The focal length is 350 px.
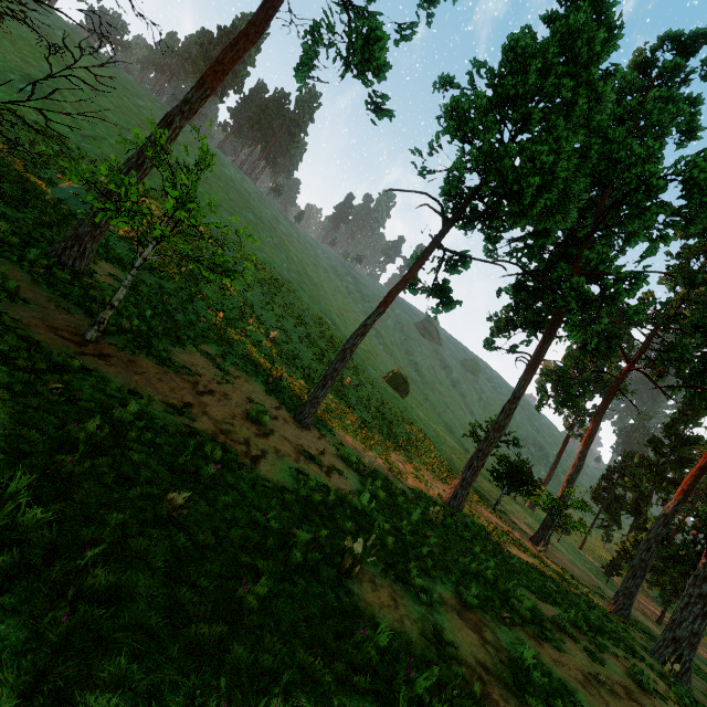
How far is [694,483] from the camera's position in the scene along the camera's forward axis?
68.2 ft

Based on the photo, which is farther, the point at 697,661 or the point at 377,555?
the point at 697,661

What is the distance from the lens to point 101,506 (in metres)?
4.19

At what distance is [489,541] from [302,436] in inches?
446

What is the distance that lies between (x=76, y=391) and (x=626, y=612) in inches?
1087

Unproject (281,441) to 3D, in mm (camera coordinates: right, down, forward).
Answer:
(-2125, 2579, 10383)

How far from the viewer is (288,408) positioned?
15.6 metres

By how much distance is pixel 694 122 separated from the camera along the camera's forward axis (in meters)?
20.2

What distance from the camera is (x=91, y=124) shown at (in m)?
33.4

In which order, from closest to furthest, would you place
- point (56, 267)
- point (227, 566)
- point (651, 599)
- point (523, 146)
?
point (227, 566) → point (56, 267) → point (523, 146) → point (651, 599)

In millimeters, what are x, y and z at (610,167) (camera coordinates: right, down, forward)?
(12386, -8976, 17047)

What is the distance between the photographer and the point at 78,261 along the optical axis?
11.8 meters

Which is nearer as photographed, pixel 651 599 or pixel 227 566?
pixel 227 566

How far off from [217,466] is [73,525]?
95.2 inches

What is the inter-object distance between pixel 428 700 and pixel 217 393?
8.60 meters

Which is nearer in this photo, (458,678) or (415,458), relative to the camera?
(458,678)

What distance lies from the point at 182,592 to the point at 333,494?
465 centimetres

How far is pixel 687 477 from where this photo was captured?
69.2ft

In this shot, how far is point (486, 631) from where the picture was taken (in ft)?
23.6

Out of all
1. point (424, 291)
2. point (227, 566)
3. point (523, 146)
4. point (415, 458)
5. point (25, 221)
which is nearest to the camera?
point (227, 566)

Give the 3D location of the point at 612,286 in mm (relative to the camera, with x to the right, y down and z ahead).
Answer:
(12137, -3131, 16562)

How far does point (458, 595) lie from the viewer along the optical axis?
7.96 m

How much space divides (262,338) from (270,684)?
20.2m
